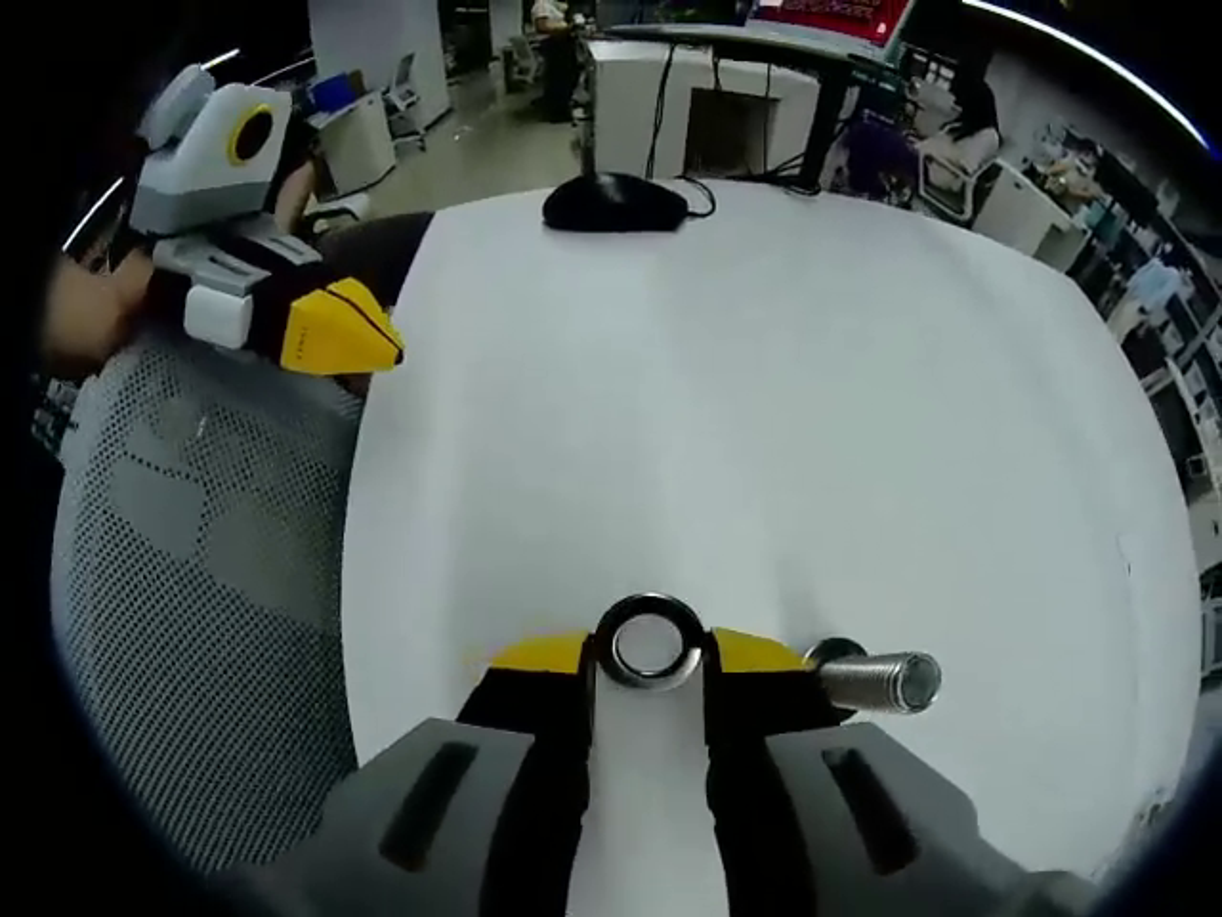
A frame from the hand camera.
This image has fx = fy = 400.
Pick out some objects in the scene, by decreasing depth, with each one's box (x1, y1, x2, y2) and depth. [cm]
black computer mouse: [542, 172, 689, 233], 26.5 cm
silver metal bolt: [817, 651, 941, 714], 7.9 cm

